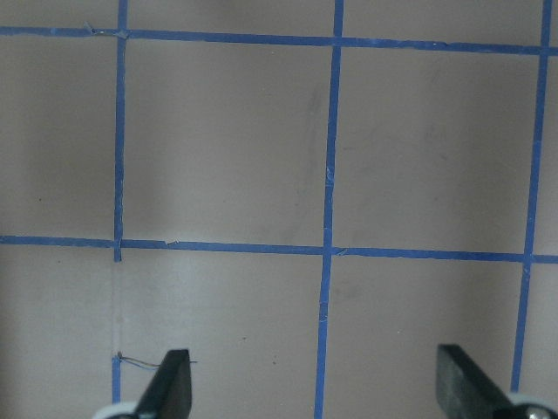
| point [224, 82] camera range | 0.46 m |
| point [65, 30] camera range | 0.45 m |
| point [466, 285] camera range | 0.48 m |
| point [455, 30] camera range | 0.46 m |
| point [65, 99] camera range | 0.46 m |
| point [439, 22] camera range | 0.46 m |
